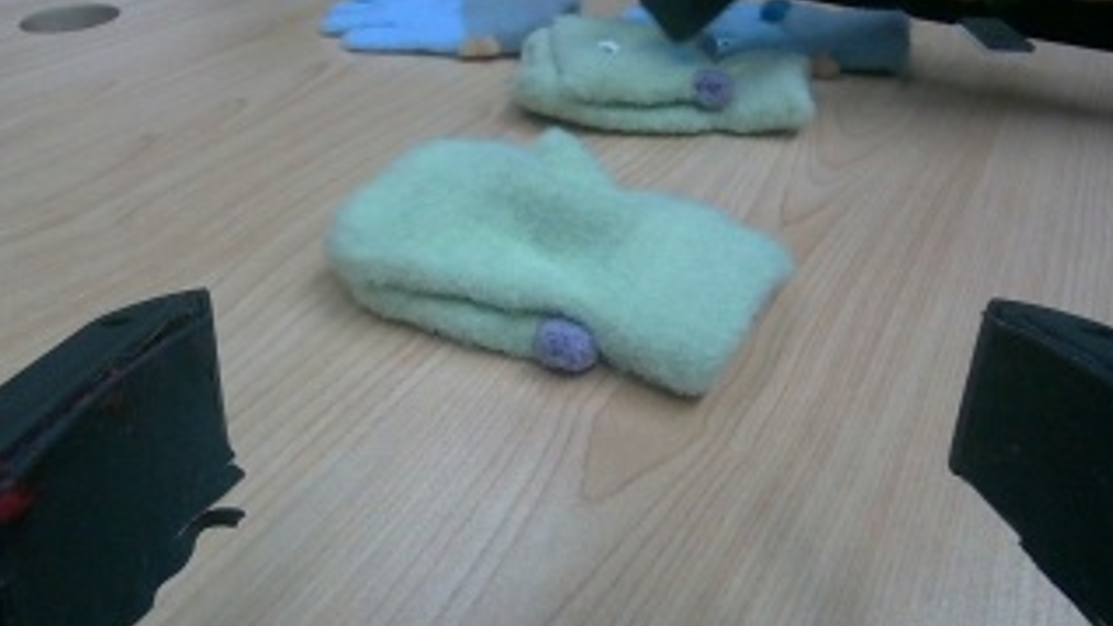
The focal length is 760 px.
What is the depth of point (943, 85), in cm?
33.9
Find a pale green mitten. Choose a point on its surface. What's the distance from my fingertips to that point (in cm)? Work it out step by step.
Where the fingertips would meet: pixel (587, 341), depth ≈ 11.2 cm
Pale green mitten: pixel (495, 243), depth ≈ 19.1 cm
Forward = object depth - fingertip depth = 19.1 - 11.2 = 7.9 cm
Right of the fingertips ≈ -1.5 cm
Down from the fingertips ≈ -2.0 cm
Total distance = sqrt(forward^2 + right^2 + down^2) = sqrt(7.9^2 + (-1.5)^2 + (-2.0)^2) = 8.3 cm
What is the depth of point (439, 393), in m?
0.180
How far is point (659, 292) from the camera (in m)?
0.180
